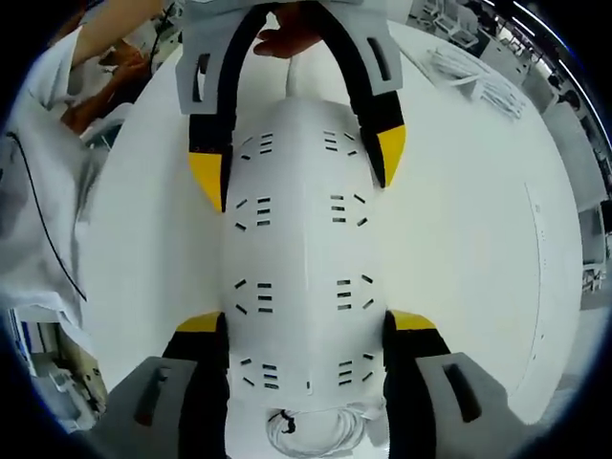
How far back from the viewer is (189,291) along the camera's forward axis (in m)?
0.122

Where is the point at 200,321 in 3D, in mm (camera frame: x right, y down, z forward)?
(-52, 47, 83)

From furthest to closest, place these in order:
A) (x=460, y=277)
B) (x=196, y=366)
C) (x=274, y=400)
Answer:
(x=460, y=277) → (x=274, y=400) → (x=196, y=366)

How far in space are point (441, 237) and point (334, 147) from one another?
4.14 inches

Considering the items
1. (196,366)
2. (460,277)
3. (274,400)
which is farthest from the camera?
(460,277)

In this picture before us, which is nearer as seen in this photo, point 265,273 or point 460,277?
point 265,273

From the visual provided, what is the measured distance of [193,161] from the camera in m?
0.097

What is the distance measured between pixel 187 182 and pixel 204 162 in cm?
5.7

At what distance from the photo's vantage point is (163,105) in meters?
0.167

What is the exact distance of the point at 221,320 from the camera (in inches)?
3.58

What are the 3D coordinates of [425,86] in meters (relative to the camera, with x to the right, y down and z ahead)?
(0.152, -0.180, 0.175)

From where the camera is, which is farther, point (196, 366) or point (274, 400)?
point (274, 400)

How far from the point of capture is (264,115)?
0.404 ft

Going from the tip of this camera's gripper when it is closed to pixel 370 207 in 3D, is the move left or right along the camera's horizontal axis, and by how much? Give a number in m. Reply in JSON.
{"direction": "right", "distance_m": 0.027}

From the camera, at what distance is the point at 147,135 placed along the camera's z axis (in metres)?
0.156

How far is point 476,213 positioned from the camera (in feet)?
0.447

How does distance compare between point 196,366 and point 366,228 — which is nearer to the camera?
point 196,366

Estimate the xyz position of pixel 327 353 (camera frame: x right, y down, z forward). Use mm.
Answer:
(11, 63, 87)

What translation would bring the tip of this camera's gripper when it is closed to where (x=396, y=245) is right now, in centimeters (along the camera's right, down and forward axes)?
(5.2, -4.3, 0.2)

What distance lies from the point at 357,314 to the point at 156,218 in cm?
16.3

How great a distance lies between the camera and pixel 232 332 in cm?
9.6

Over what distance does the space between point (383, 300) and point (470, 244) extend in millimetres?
105

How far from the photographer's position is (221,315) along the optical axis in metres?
0.097

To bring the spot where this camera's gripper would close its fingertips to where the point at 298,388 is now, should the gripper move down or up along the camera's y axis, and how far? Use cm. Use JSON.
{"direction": "down", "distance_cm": 2.8}

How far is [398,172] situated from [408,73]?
17.6 centimetres

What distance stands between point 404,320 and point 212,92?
147mm

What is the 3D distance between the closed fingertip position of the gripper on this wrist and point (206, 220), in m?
0.103
